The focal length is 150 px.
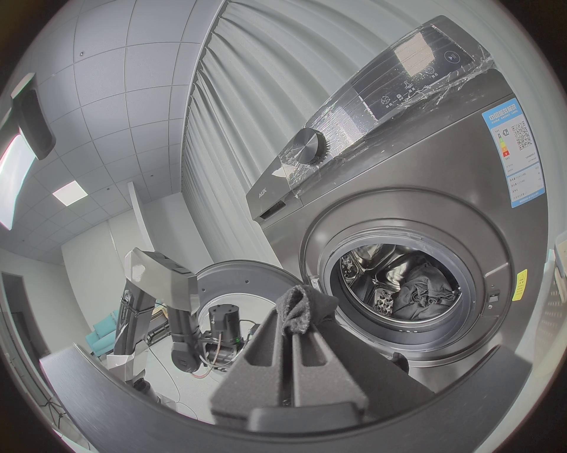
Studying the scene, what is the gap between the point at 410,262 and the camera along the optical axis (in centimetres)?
45.5

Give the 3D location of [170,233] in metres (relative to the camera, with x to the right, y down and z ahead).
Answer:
(-3.009, 0.190, 3.496)

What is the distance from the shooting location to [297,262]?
42.3 cm

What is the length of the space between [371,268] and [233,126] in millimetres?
1497

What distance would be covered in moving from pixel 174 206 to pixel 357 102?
15.665 ft

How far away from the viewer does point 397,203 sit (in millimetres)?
188

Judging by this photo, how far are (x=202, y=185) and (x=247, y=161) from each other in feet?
5.124

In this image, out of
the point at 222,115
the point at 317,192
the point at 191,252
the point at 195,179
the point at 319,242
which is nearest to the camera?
the point at 317,192

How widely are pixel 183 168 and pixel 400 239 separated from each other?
4.047m

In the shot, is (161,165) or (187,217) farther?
(187,217)

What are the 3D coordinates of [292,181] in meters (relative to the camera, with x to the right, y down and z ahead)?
(0.017, -0.090, 0.297)

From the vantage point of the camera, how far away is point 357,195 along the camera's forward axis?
227mm

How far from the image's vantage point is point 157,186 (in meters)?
3.113

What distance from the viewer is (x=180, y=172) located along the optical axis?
127.58 inches

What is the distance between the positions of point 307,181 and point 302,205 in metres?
0.057

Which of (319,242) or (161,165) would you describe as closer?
(319,242)

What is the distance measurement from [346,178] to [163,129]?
120.67 inches

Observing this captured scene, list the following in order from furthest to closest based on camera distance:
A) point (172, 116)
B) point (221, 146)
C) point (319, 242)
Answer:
point (172, 116) > point (221, 146) > point (319, 242)

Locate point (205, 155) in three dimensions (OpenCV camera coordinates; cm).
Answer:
(-108.6, -97.0, 185.4)

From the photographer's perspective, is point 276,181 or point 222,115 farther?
point 222,115

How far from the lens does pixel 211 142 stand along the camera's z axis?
1.573m

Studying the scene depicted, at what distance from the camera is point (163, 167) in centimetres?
269.8

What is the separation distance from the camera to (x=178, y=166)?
2997 millimetres
